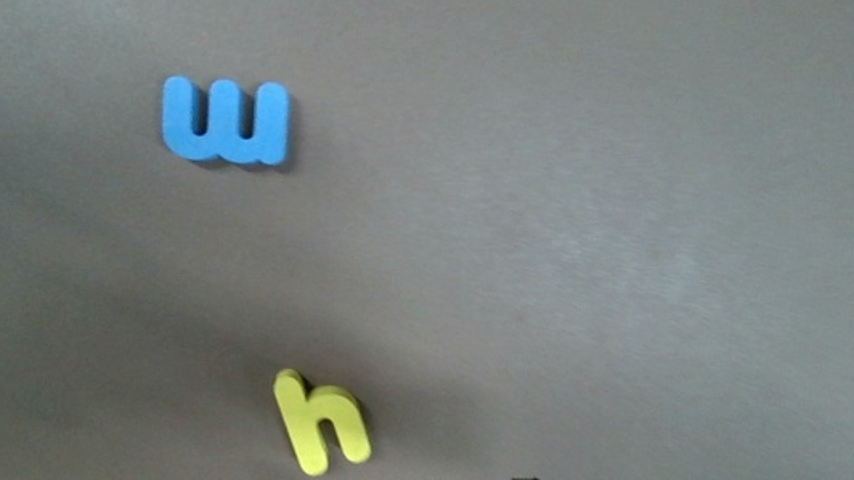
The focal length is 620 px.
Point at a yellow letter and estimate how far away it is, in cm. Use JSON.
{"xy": [336, 405], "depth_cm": 19.7}
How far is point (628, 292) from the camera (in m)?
0.202
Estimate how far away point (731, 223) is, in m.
0.200
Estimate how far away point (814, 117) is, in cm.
19.7
